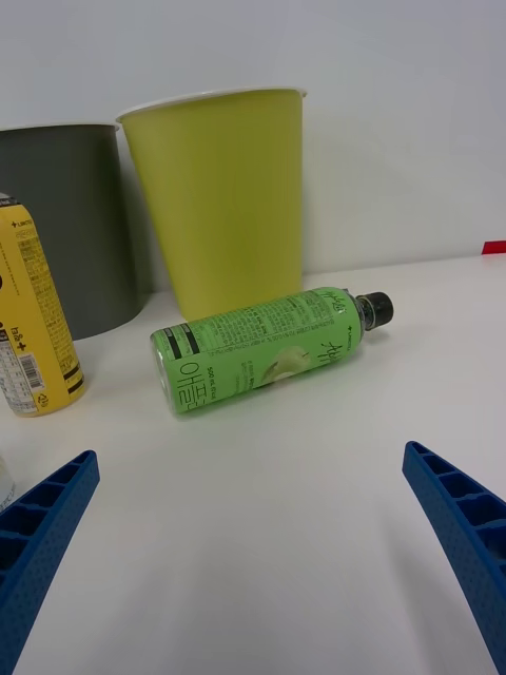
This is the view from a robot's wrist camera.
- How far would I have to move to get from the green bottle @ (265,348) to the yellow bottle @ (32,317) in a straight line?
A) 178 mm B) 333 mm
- A) 178 mm
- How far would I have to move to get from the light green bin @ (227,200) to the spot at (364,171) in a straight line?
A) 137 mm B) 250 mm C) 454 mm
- B) 250 mm
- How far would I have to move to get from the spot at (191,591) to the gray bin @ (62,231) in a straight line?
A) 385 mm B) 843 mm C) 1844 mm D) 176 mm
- A) 385 mm
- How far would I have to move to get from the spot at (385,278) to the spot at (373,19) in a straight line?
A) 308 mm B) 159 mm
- A) 308 mm
